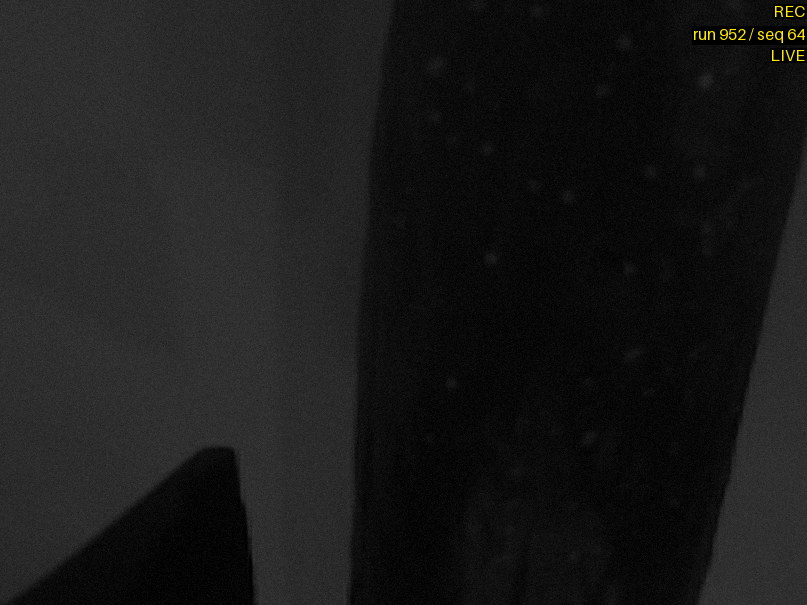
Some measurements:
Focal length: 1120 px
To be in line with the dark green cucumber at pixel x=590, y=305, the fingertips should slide five millimetres right.
